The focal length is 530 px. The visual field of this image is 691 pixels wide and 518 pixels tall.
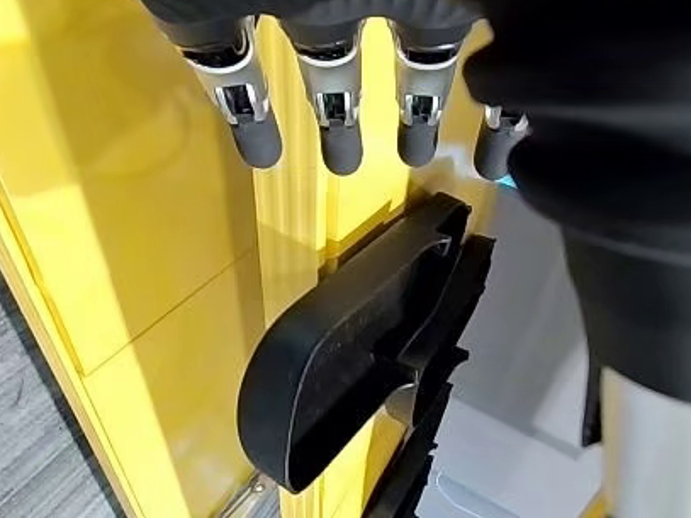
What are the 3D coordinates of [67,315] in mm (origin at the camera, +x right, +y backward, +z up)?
(-281, -552, -57)

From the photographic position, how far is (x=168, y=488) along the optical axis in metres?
0.811

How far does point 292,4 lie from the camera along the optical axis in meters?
0.091

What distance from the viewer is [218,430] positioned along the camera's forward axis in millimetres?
878

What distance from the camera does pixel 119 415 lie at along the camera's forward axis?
66.6cm

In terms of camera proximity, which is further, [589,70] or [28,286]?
[28,286]

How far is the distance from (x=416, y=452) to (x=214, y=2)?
64.7 centimetres

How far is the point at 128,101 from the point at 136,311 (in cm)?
23.8

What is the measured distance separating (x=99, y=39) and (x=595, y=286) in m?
0.531

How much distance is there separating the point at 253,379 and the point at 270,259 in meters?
0.075

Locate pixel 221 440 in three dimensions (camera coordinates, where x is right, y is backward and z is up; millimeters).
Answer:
(-209, -900, -308)

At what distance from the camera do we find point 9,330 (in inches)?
27.65

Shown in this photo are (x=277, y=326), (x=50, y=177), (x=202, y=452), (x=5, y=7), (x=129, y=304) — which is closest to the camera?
(x=277, y=326)

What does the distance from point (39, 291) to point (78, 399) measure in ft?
0.505

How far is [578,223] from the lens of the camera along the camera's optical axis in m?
0.059

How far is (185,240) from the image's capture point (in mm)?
663

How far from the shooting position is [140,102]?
0.543m

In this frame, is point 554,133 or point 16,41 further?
point 16,41

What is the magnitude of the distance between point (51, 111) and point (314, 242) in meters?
0.340

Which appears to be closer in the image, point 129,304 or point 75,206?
point 75,206

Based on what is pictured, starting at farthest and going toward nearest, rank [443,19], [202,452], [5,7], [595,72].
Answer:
1. [202,452]
2. [5,7]
3. [443,19]
4. [595,72]

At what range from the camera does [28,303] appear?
525 mm

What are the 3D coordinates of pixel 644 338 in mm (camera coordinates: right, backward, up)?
(34, -59, -9)
